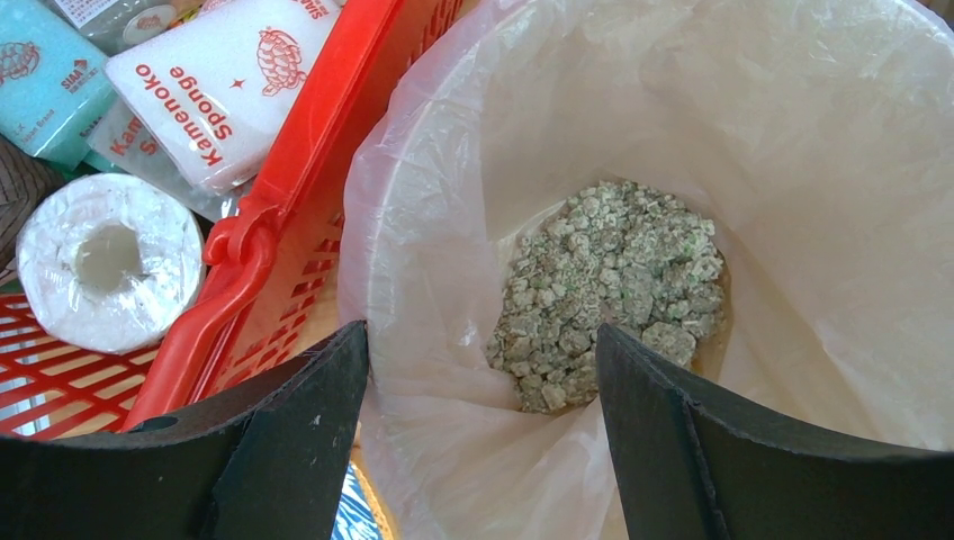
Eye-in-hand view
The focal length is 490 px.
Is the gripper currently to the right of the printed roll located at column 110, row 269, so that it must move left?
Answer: Yes.
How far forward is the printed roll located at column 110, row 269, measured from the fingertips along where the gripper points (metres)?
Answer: 0.090 metres from the fingertips.
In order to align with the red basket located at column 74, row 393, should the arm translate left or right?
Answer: I'm going with left.
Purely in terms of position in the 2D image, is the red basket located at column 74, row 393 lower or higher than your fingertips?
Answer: In the 2D image, the red basket located at column 74, row 393 appears lower than the fingertips.
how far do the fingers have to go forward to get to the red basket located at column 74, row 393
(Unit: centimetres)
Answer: It's 3.3 centimetres.
